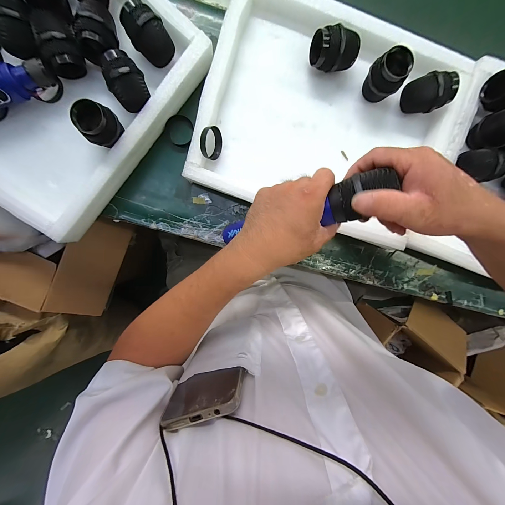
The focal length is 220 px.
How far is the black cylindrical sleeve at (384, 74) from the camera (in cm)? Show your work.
Endpoints: (408, 48), (366, 100)
Real span ≈ 9.3 cm
Span in pixels = √((408 − 366)² + (100 − 48)²) = 67 px
Distance = focal length × real span / span in pixels = 220 × 9.3 / 67 = 30.5 cm
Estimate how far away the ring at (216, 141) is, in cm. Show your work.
Endpoints: (211, 125), (211, 160)
Real span ≈ 5.0 cm
Span in pixels = 160 − 125 = 35 px
Distance = focal length × real span / span in pixels = 220 × 5.0 / 35 = 31.4 cm
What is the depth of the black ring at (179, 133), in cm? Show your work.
Endpoints: (179, 114), (179, 147)
Real span ≈ 5.2 cm
Span in pixels = 147 − 114 = 33 px
Distance = focal length × real span / span in pixels = 220 × 5.2 / 33 = 34.7 cm
